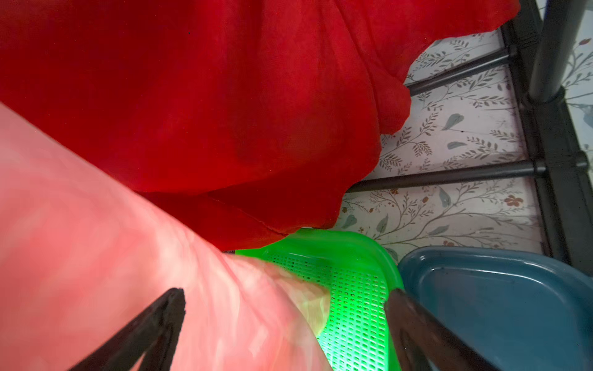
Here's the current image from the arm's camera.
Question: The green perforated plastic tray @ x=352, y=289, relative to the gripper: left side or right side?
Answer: Right.

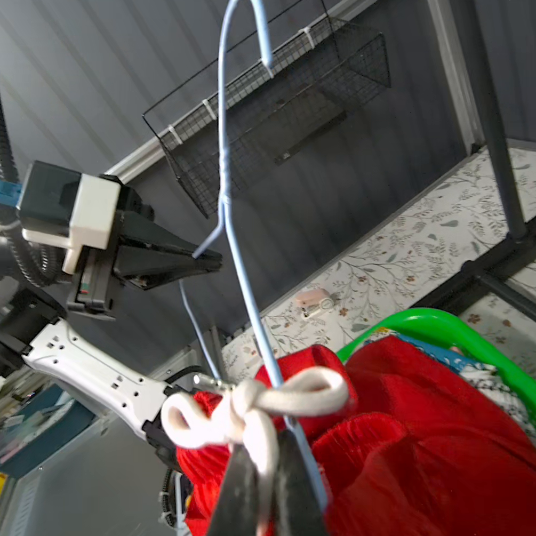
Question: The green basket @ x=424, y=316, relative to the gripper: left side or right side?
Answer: Right.

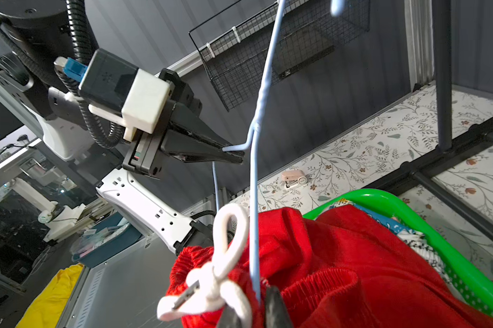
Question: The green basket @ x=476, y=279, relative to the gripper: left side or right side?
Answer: Right.

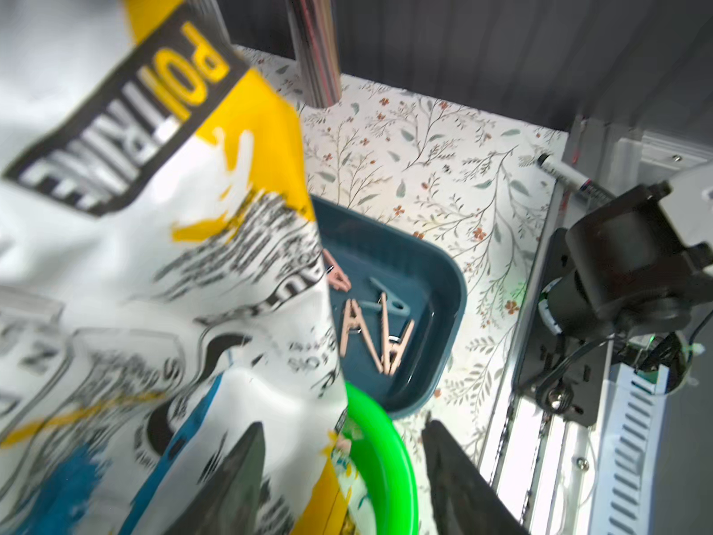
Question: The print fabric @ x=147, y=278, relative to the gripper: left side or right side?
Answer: Left.

